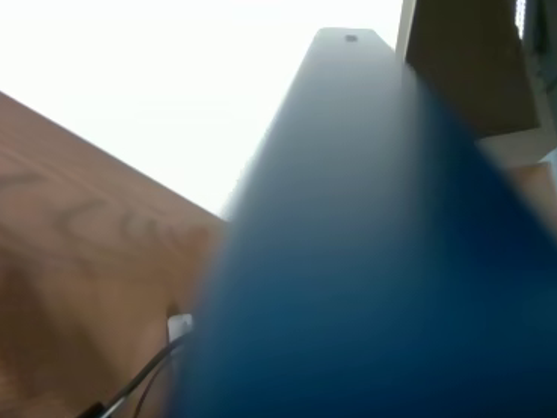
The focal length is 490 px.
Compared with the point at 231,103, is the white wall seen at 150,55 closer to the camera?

Yes.

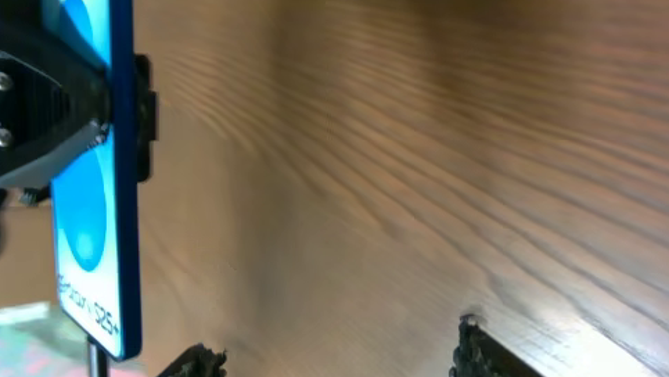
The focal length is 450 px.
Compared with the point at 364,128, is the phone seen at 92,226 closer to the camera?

Yes.

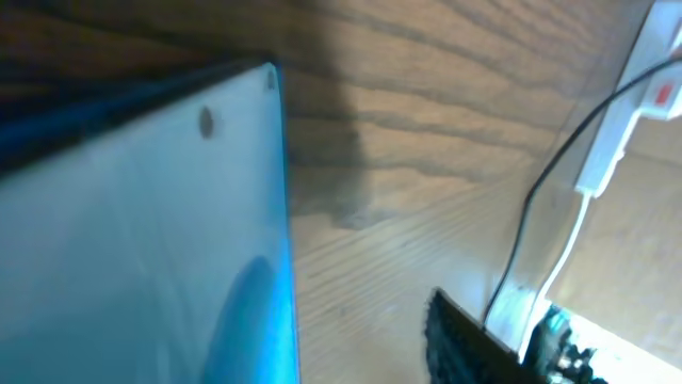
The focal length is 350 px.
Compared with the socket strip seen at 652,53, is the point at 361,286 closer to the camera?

Yes.

